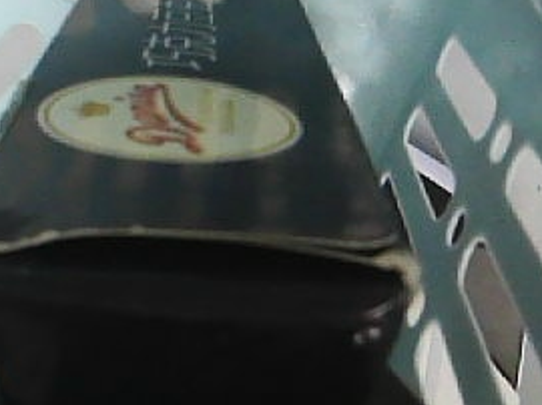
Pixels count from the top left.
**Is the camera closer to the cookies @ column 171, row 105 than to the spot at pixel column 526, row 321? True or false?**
true

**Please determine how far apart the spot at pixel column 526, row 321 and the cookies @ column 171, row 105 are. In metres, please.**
Looks like 0.072 metres.

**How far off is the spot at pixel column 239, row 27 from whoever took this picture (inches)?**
The spot at pixel column 239, row 27 sits about 5.4 inches away.

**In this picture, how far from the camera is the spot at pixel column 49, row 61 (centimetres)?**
About 12.2 centimetres from the camera.

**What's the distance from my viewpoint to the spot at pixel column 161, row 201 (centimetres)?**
The camera is 8.5 centimetres from the spot at pixel column 161, row 201.

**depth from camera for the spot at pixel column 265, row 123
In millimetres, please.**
Roughly 104 millimetres from the viewpoint.

